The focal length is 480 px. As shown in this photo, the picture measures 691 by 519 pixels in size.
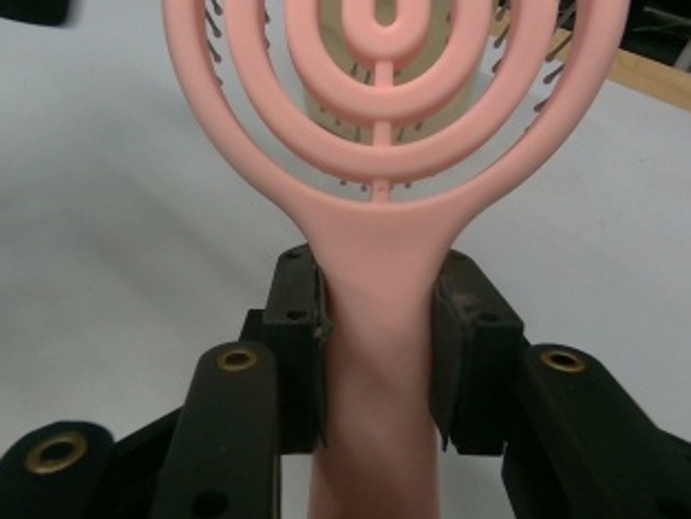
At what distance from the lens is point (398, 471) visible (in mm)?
81

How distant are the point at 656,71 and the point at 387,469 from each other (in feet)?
1.44

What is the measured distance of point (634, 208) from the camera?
264 mm

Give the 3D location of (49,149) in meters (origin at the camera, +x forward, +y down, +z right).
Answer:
(0.277, -0.066, -0.177)

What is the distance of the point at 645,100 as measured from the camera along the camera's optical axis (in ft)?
1.09

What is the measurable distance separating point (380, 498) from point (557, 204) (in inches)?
8.83

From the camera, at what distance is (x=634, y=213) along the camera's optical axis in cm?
26.1

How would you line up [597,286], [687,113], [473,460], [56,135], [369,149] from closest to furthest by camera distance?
[369,149] < [473,460] < [597,286] < [56,135] < [687,113]

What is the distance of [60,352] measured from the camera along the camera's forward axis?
0.640 ft

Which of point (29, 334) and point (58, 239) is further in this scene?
point (58, 239)

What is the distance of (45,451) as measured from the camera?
5.3 centimetres

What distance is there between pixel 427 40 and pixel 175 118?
0.27 m

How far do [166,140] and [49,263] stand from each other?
0.10 metres

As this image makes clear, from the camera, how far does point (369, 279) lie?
0.244 ft

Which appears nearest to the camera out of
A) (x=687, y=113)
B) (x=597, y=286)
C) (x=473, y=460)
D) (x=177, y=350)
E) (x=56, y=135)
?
(x=473, y=460)

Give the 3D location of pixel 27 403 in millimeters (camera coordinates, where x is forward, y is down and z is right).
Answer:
(181, 56, -125)

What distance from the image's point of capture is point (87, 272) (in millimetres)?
222

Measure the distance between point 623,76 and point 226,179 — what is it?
0.33m

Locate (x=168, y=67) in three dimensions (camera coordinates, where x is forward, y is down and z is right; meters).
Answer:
(0.337, -0.138, -0.127)

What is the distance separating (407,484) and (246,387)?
1.51 inches

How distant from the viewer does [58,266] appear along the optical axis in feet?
0.73

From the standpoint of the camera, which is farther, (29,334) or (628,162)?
(628,162)

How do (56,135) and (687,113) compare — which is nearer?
(56,135)
